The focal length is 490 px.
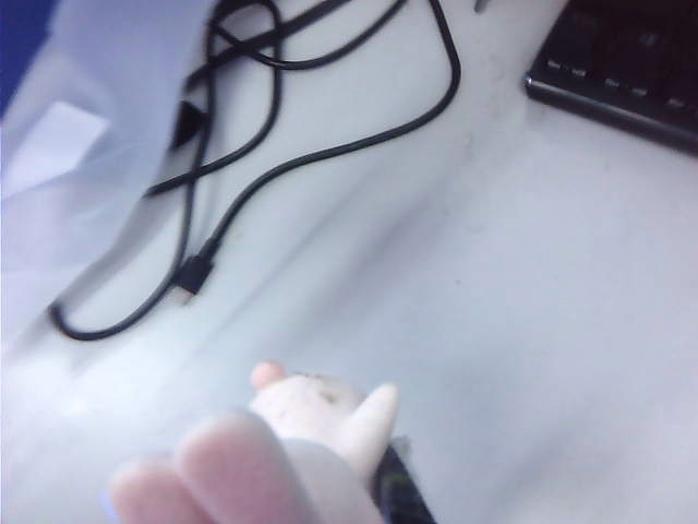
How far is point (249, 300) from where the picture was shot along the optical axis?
22.4cm

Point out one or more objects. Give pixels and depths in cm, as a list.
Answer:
- pale pink-and-white plush bunny doll [301,438]: 8.9 cm

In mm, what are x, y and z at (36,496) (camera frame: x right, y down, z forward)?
(-142, 105, 220)

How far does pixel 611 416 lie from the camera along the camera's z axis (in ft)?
0.57

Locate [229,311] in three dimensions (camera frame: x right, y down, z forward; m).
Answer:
(-0.057, 0.023, 0.225)

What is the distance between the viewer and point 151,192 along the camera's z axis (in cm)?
25.3

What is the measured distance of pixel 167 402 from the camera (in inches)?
8.61

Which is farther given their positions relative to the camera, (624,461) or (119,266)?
(119,266)

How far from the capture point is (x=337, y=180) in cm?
23.2

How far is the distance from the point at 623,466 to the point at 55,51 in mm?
303

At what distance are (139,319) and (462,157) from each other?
0.17 m

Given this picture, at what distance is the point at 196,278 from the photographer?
0.23m

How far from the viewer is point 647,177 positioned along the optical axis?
0.645 ft

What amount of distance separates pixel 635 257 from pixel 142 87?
8.43 inches

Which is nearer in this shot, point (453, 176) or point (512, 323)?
point (512, 323)

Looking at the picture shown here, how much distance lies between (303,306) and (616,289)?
0.12 meters

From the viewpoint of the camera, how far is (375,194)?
225 mm

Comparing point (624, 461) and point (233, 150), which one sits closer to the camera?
point (624, 461)
